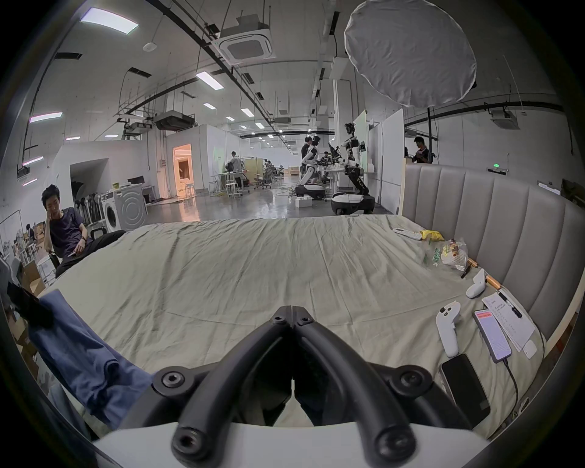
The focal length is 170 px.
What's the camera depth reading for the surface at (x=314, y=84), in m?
5.04 m
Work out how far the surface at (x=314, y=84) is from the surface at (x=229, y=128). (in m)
4.23 m
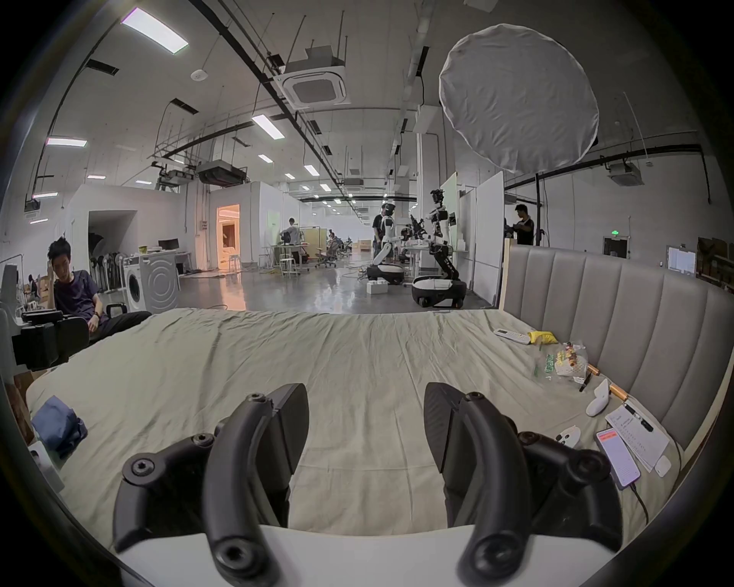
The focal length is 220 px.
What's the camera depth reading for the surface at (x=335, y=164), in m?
7.17 m
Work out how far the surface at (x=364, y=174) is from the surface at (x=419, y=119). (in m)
4.21 m
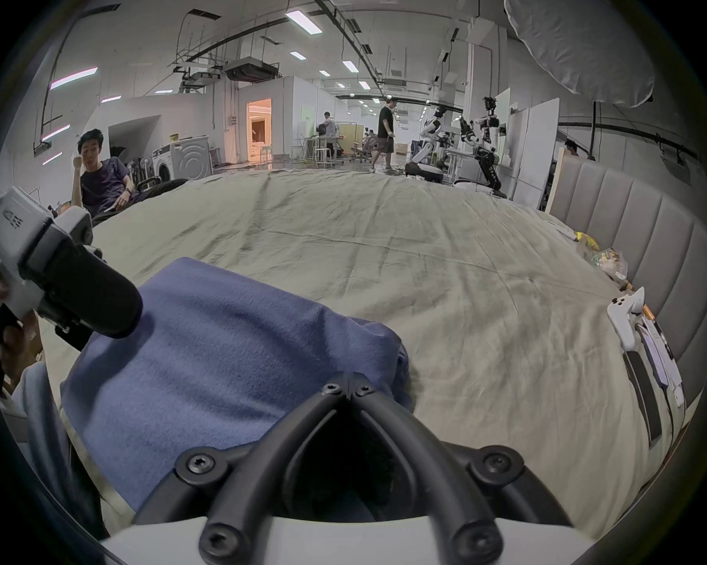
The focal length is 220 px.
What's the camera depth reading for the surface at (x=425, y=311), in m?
0.19 m
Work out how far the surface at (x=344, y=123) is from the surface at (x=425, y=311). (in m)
7.33 m
